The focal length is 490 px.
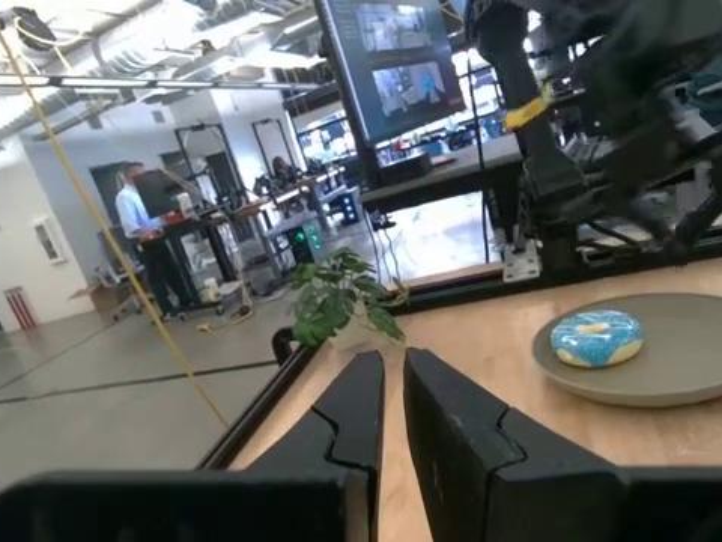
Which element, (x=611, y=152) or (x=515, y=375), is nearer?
(x=611, y=152)

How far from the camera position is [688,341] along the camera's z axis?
0.453 m

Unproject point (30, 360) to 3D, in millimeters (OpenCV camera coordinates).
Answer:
(-2792, 756, 3962)

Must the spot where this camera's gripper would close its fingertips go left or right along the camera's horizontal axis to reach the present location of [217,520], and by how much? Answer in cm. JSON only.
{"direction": "left", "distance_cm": 1.6}

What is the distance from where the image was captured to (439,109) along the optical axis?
4.590ft

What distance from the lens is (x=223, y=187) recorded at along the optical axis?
4548 mm

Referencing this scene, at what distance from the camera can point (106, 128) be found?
4581 millimetres

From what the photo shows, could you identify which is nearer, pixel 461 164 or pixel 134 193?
pixel 461 164

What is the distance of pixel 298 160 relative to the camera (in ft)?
16.101

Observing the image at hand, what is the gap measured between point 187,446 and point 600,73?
7.023ft

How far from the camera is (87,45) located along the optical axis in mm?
4174

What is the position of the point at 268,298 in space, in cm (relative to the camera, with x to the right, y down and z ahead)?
(-76.1, 22.8, 395.9)

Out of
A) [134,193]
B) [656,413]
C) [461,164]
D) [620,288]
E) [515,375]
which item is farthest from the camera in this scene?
[134,193]

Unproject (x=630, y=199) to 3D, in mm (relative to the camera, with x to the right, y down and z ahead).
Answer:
(248, -66, 457)

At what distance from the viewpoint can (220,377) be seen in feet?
8.878

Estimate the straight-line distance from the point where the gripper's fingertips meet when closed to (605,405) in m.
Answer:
0.373

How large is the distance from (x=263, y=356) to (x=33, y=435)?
53.98 inches

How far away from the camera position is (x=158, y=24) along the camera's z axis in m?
4.177

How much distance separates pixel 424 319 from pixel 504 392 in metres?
0.241

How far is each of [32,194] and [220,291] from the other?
2.421 m

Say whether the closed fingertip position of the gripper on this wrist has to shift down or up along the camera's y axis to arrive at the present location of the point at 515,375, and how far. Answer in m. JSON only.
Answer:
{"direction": "down", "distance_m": 0.086}

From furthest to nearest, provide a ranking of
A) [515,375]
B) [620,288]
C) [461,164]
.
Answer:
[461,164] > [620,288] > [515,375]

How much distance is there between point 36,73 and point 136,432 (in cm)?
341.3

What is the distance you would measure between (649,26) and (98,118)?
5139mm

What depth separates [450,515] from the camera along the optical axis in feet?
0.242

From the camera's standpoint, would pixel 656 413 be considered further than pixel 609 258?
No

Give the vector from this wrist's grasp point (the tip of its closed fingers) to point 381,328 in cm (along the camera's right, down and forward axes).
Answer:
(1.9, 5.4, 51.2)
